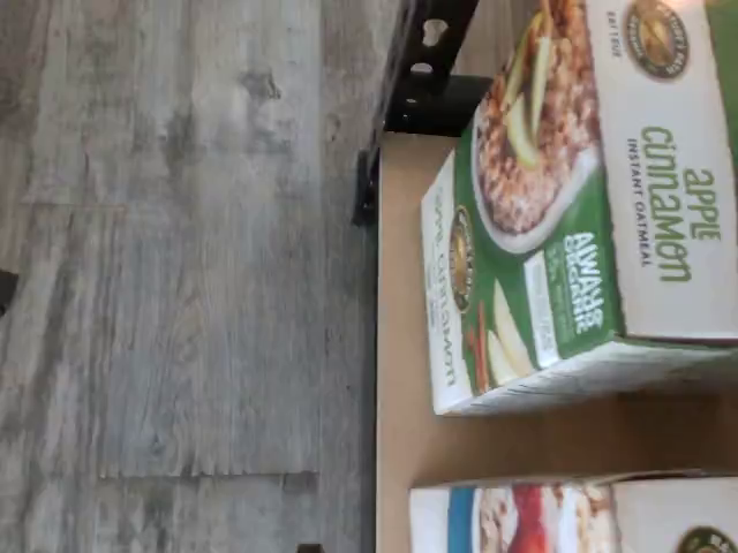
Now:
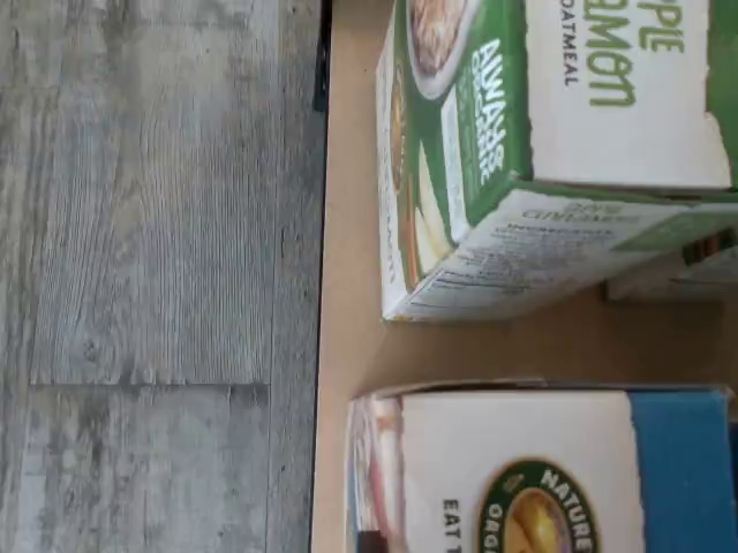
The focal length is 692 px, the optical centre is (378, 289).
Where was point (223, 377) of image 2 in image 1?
[276, 466]
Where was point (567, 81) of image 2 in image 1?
[644, 263]
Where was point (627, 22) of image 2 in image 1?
[682, 220]
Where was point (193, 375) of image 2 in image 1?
[249, 465]
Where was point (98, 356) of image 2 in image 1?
[162, 450]
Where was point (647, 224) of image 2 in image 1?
[698, 358]
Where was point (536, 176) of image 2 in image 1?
[629, 333]
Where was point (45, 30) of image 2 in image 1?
[113, 154]
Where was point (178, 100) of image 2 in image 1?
[232, 217]
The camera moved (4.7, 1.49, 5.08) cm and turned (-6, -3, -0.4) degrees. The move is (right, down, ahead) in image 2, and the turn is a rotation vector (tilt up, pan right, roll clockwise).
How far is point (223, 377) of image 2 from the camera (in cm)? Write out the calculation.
In image 1: (276, 466)
Lens distortion: small
Corrected for the turn = (276, 466) rotated by (6, 3, 0.4) degrees = (314, 389)
Disparity in x = 314 − 223 = 91 px
Pixels from centre = 314 − 378 = -64 px
Depth = (focal length × move right − pixels from centre × move ahead) ÷ disparity = (692 × 4.7 − (-64) × 5.08) ÷ 91 = (3252.4 − (-325.12)) ÷ 91 = 3577.52 ÷ 91 = 39.3 cm
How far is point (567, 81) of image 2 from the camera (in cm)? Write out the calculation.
In image 1: (644, 263)
Lens distortion: small
Corrected for the turn = (644, 263) rotated by (6, 3, 0.4) degrees = (690, 191)
Disparity in x = 690 − 567 = 123 px
Pixels from centre = 690 − 378 = 312 px
Depth = (focal length × move right − pixels from centre × move ahead) ÷ disparity = (692 × 4.7 − 312 × 5.08) ÷ 123 = (3252.4 − 1584.96) ÷ 123 = 1667.44 ÷ 123 = 13.6 cm
